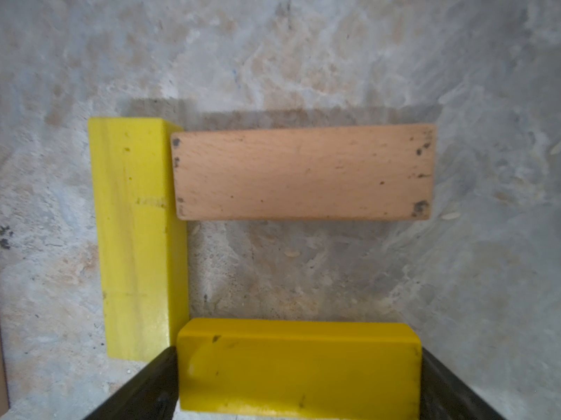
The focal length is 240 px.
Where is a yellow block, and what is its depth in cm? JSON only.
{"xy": [256, 368], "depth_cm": 8.8}
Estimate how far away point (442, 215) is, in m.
0.093
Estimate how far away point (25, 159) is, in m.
0.108
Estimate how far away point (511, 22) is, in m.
0.082
